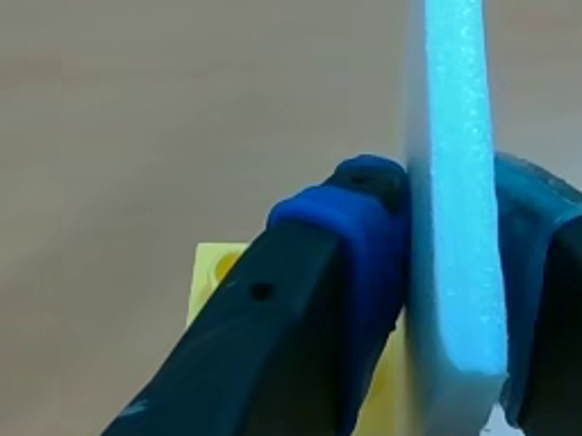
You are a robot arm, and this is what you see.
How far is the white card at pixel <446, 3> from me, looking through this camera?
Roughly 10.4 centimetres from the viewpoint.
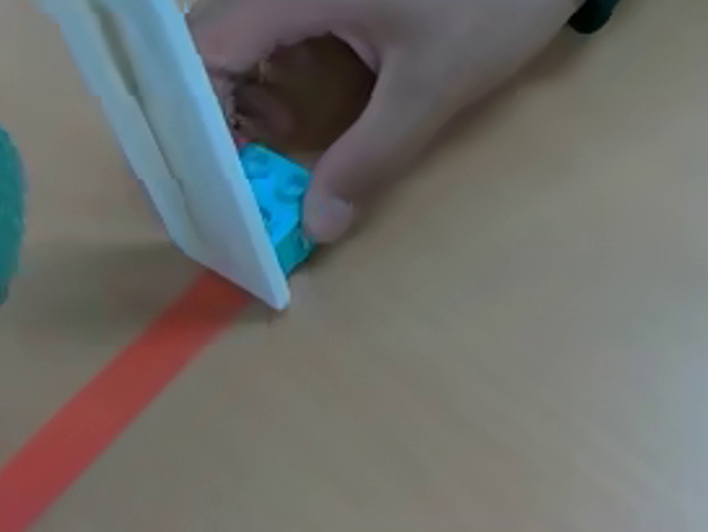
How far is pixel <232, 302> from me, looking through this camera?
Roughly 34.4 centimetres from the viewpoint.
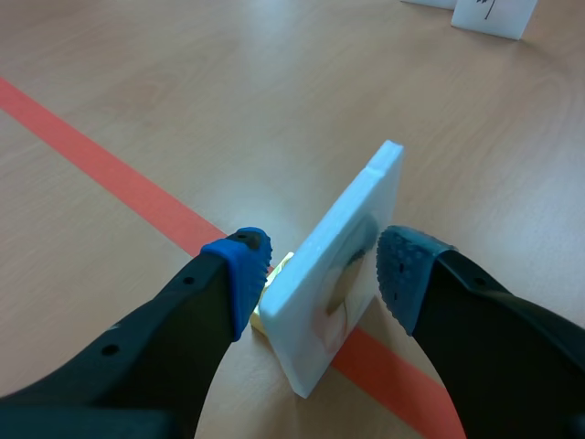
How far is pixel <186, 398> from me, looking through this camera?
Roughly 9.4 centimetres from the viewpoint.
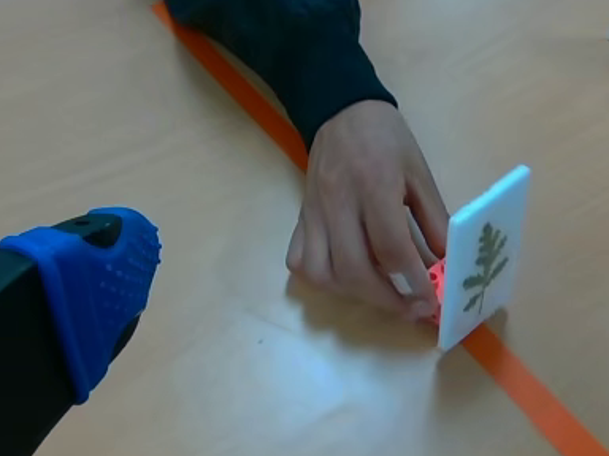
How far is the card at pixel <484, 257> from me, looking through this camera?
Roughly 29.9 centimetres from the viewpoint.
